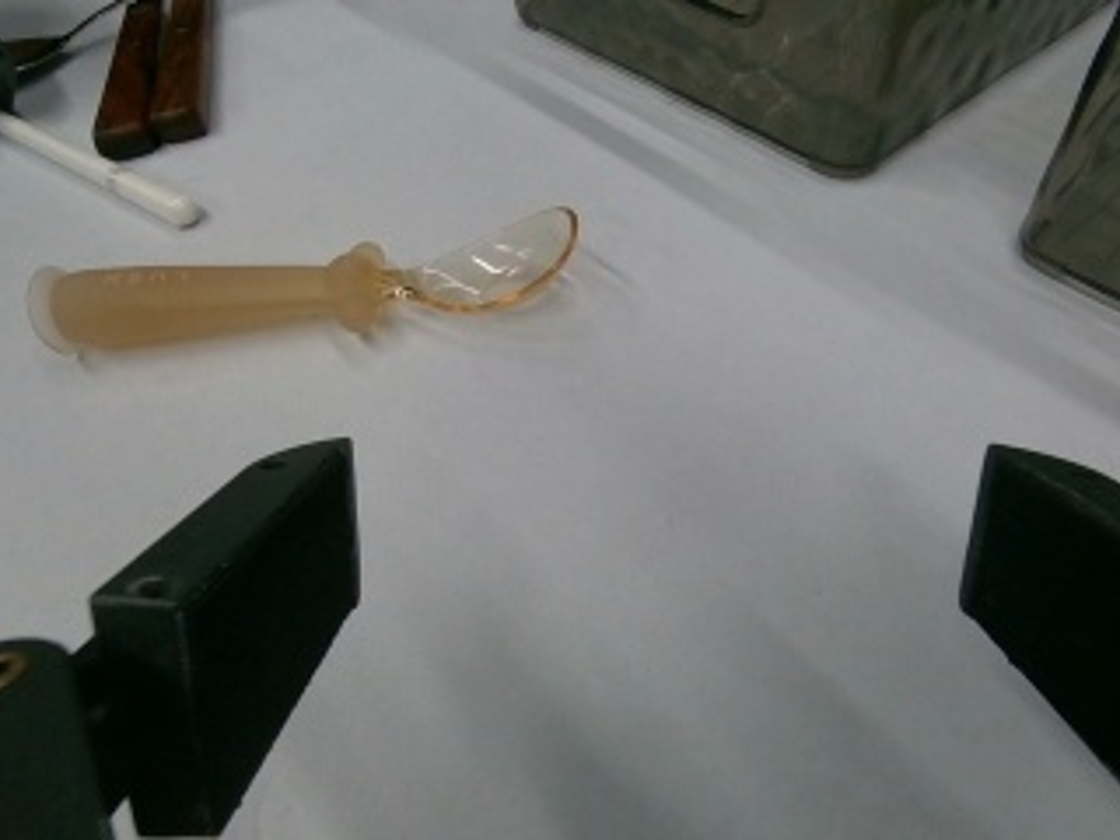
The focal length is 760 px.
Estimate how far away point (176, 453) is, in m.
0.17
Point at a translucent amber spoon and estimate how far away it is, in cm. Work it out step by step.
Position in the image: (148, 306)
Endpoints: (34, 321), (566, 257)
Size in the image = √((566 - 34)² + (321 - 257)²) = 536 px
Real size ≈ 12.7 cm
Distance = focal length × real size / size in the image = 760 × 12.7 / 536 = 18.0 cm
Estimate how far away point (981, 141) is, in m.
0.21
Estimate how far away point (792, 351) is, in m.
0.17
